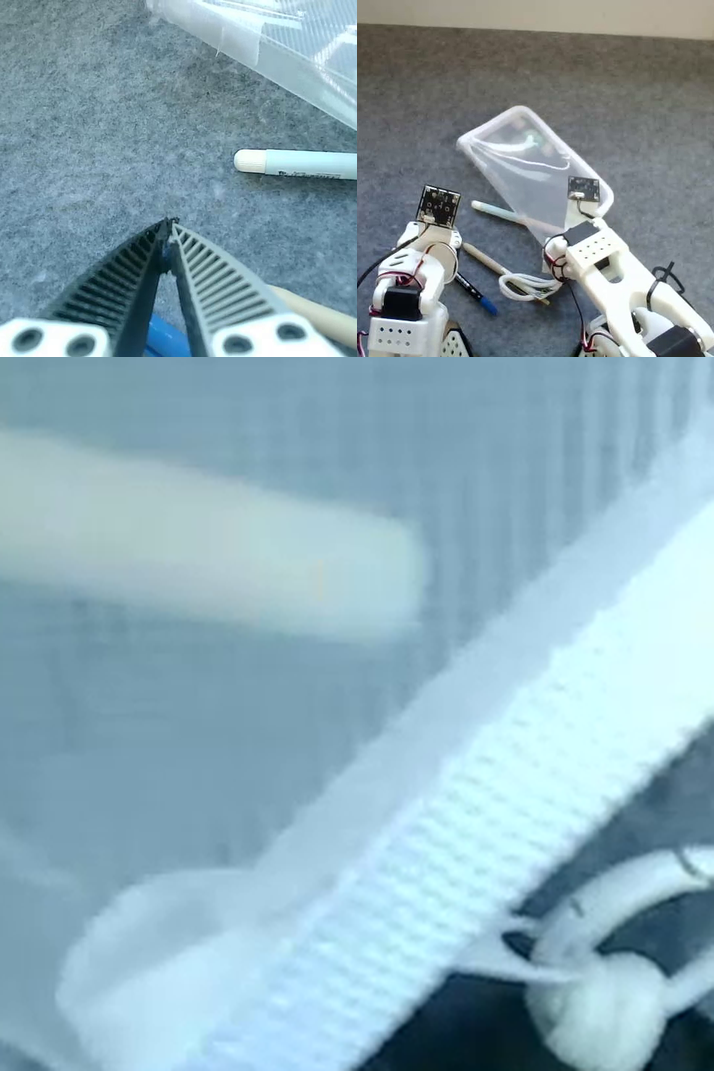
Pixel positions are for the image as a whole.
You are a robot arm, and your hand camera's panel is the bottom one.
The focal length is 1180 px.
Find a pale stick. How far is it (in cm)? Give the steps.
Position in the image: (29, 513)
Edge pixels: (4, 578), (37, 435)
Size in pixels = √((37 - 4)² + (578 - 435)²) = 147 px
Real size ≈ 1.3 cm
Depth = focal length × real size / size in pixels = 1180 × 1.3 / 147 = 10.4 cm
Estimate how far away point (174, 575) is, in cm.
10.5
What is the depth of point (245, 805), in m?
0.113
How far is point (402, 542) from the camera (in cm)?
10.4
